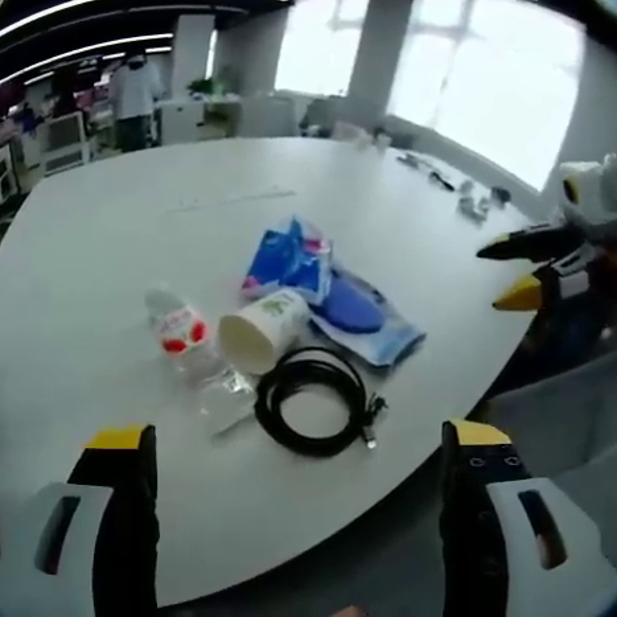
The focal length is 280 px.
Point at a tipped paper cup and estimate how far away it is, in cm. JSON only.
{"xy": [263, 330], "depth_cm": 25.0}
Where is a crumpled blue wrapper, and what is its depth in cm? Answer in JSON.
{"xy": [287, 259], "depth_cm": 37.2}
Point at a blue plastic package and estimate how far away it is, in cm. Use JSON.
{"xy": [362, 313], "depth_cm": 36.3}
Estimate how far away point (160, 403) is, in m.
0.25
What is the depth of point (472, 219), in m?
0.78
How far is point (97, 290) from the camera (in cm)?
33.5
